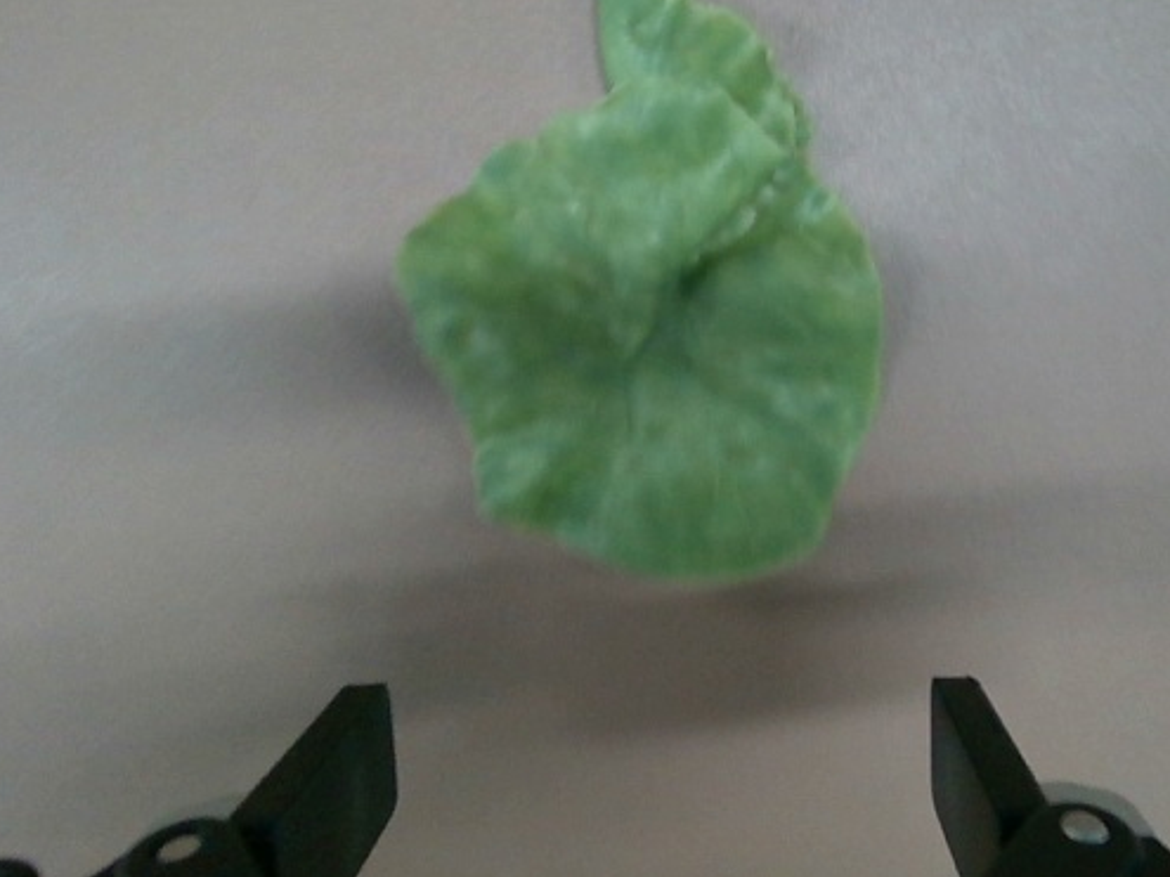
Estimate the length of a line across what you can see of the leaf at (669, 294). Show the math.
Physical span ≈ 11.7 cm
Endpoints: (532, 526), (790, 91)
Span in the image = √((790 − 532)² + (526 − 91)²) = 506 px
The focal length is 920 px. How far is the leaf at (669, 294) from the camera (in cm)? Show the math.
Depth = focal length × physical span ÷ span in the image = 920 × 11.7 ÷ 506 = 21.3 cm
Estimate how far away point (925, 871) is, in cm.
23.2
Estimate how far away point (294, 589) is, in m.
0.223
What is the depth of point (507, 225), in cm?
20.7
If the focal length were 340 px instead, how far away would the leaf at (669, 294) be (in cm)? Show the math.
Depth = focal length × physical span ÷ span in the image = 340 × 11.7 ÷ 506 = 7.9 cm
